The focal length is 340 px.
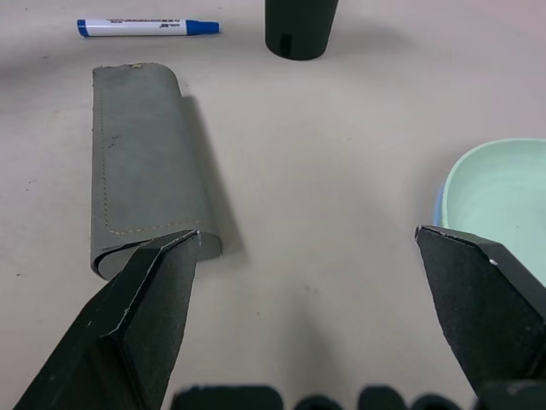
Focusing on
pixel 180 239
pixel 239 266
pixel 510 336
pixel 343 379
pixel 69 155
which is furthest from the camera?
pixel 69 155

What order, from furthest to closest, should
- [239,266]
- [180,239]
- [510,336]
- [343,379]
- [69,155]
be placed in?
[69,155] > [239,266] > [343,379] > [180,239] > [510,336]

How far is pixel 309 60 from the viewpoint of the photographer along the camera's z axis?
0.945 ft

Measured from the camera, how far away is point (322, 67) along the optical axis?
0.283 metres

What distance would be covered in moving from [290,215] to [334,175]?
0.043 m

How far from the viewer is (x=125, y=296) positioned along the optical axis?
6.4cm

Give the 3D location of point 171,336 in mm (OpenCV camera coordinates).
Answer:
(-23, 31, 80)

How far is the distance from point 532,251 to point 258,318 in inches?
6.09

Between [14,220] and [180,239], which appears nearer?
[180,239]

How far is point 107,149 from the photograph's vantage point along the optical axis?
17.1 cm

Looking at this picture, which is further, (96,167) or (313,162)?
(313,162)

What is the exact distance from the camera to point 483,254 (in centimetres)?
7.2

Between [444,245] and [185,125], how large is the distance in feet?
0.506

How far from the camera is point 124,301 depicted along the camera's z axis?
0.209 ft

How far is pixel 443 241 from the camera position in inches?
3.47

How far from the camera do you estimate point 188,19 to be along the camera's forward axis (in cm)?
32.9

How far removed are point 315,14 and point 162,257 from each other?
25.4cm

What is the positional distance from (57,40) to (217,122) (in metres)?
0.180

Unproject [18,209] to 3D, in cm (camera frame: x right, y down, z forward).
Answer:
(-13.6, 0.2, 18.0)

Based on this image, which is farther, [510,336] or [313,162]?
[313,162]

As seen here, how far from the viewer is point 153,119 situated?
0.190 meters

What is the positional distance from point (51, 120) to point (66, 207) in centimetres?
8.0

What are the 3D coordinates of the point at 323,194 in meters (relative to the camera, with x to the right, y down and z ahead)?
(0.032, -0.006, 0.198)
